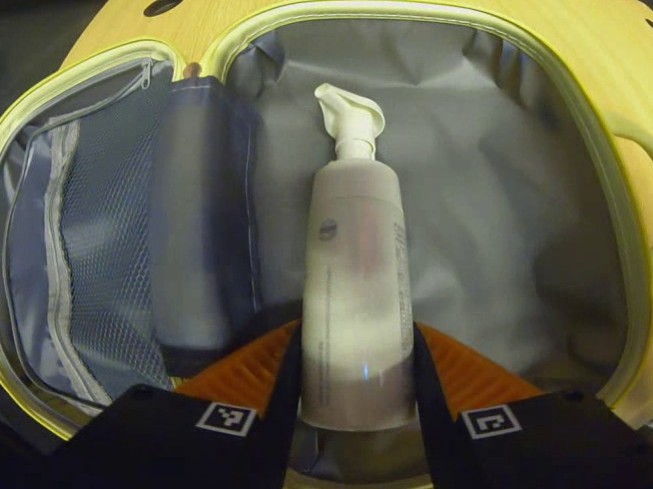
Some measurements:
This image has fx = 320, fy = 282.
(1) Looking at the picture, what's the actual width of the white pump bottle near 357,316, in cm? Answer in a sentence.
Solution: From the image, the width of the white pump bottle near 357,316 is estimated at 4.4 centimetres.
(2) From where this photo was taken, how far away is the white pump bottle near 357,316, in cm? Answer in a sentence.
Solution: In this image, the depth of the white pump bottle near 357,316 is roughly 11.5 centimetres.
